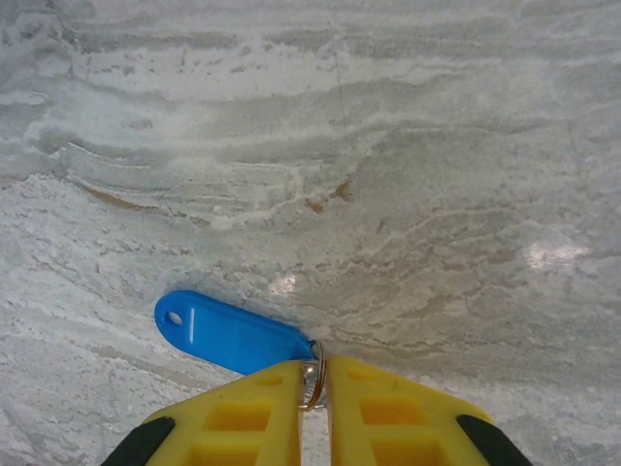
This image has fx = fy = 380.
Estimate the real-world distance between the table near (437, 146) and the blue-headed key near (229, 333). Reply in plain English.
The blue-headed key near (229, 333) lies at a distance from the table near (437, 146) of about 2.8 in.
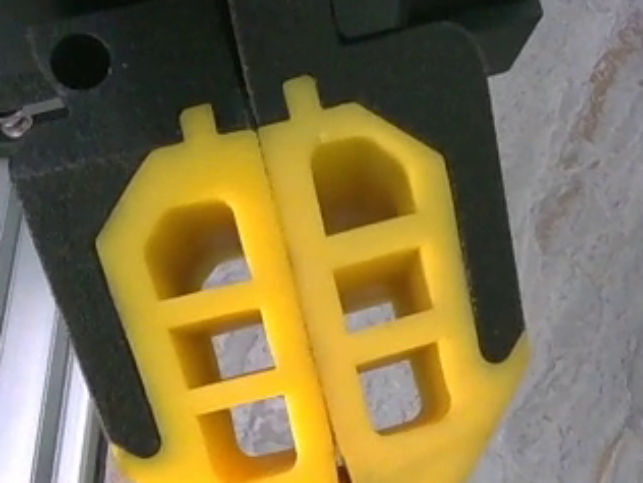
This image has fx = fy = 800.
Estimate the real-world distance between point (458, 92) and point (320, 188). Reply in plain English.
Point (320, 188) lies at a distance from point (458, 92) of about 0.7 in.
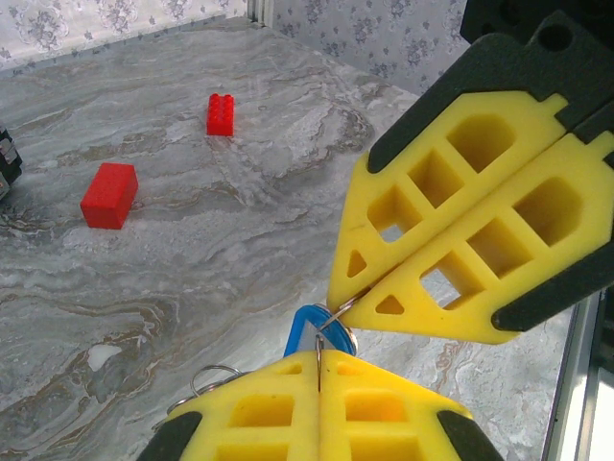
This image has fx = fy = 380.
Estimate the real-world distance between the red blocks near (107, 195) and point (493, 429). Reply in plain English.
Point (493, 429) lies at a distance from the red blocks near (107, 195) of about 14.4 in.
